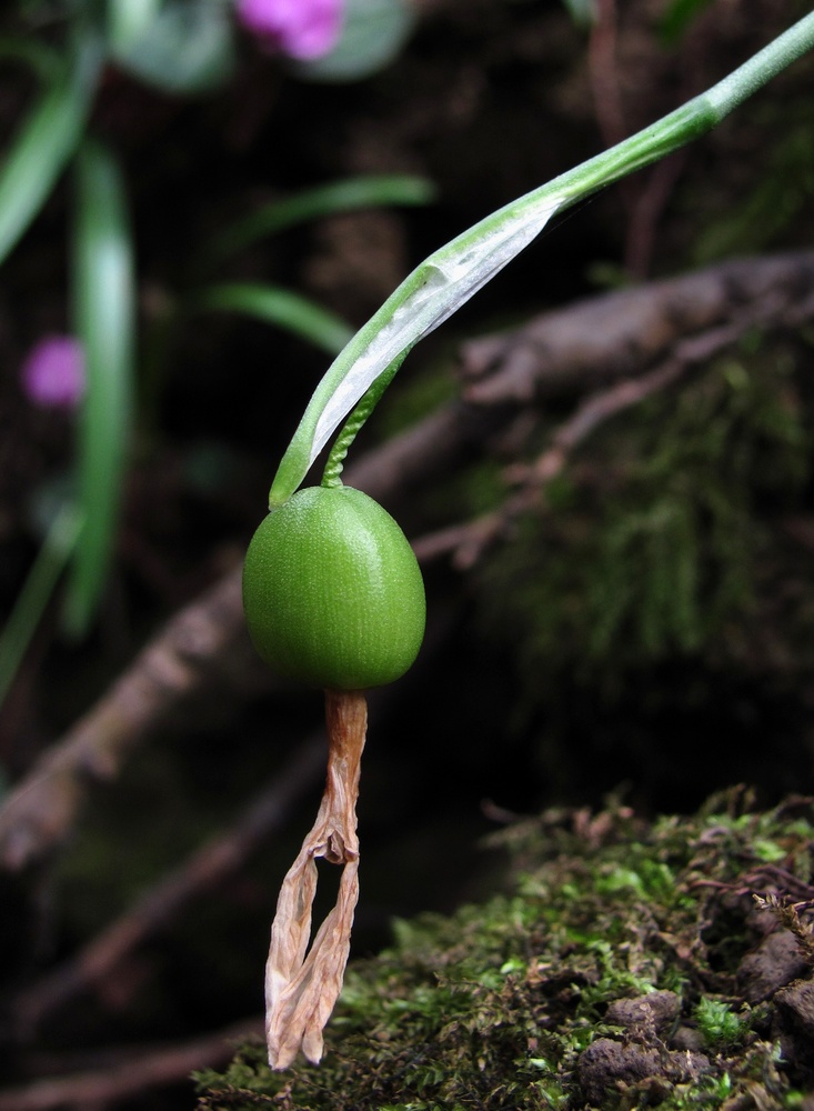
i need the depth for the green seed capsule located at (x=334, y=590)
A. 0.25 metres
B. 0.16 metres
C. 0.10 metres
C.
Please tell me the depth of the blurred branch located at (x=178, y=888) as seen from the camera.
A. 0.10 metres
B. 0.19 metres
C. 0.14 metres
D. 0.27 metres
B.
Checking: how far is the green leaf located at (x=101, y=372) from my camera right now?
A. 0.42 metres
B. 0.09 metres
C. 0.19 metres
C.
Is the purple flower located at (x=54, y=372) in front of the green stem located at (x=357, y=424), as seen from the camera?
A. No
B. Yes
A.
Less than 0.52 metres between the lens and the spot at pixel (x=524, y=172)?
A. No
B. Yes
B.
